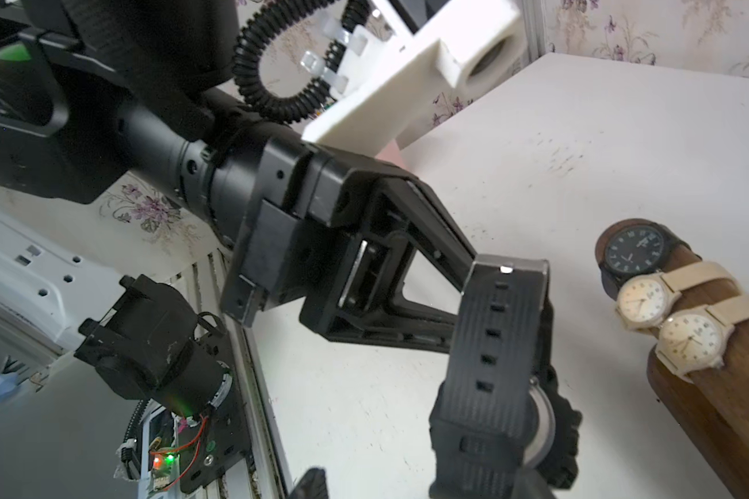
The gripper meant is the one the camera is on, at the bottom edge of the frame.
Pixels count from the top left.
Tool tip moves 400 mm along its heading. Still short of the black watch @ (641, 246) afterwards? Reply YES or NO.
NO
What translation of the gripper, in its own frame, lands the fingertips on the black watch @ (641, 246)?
0.158 m right, then 0.020 m down, then 0.189 m forward
